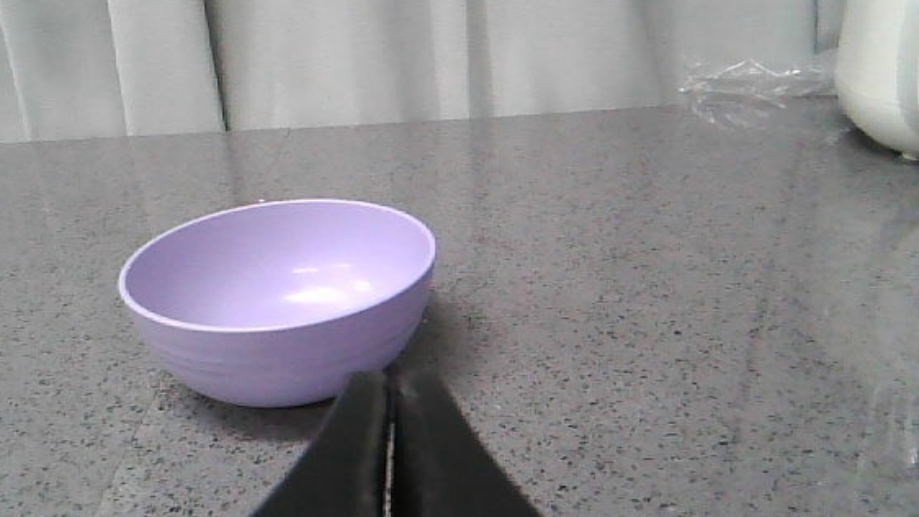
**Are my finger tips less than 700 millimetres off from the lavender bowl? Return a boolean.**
true

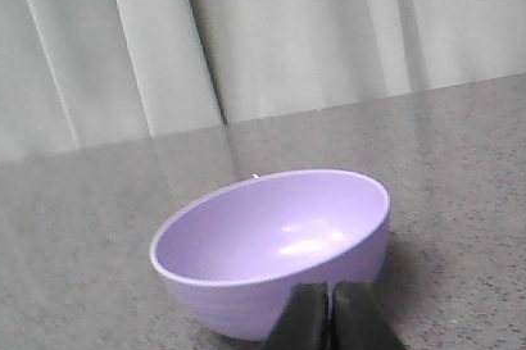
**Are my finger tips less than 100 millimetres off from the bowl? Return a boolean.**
false

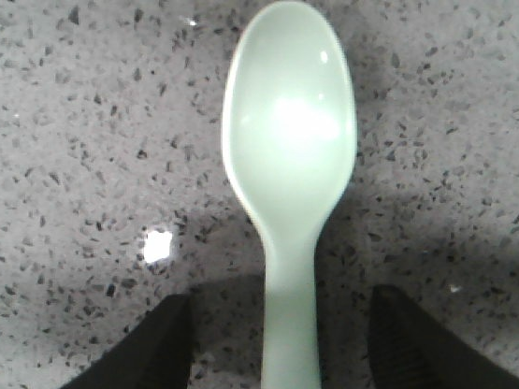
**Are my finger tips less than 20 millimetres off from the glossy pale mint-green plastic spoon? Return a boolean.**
false

